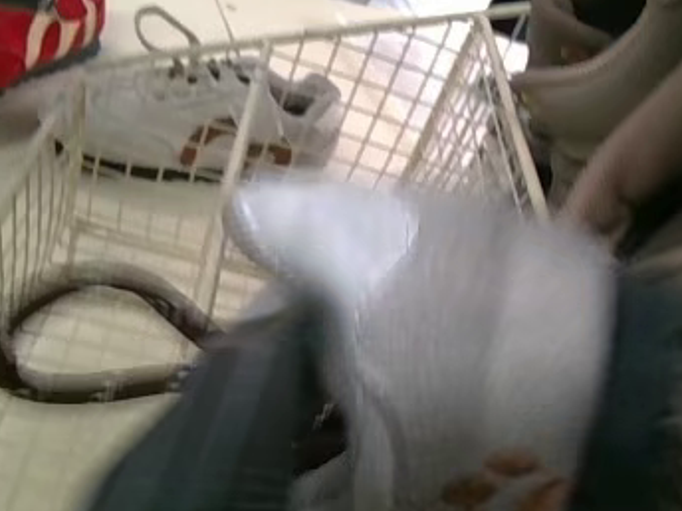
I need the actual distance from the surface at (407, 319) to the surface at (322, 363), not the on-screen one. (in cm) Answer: Around 1.2 centimetres.
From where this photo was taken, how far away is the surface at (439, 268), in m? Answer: Around 0.094 metres.
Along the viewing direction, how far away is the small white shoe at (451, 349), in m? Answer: Around 0.090 metres.
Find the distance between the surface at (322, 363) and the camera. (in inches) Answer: Around 3.7 inches.
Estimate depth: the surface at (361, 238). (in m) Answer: Around 0.098 metres.
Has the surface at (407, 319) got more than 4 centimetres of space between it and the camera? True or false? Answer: True.
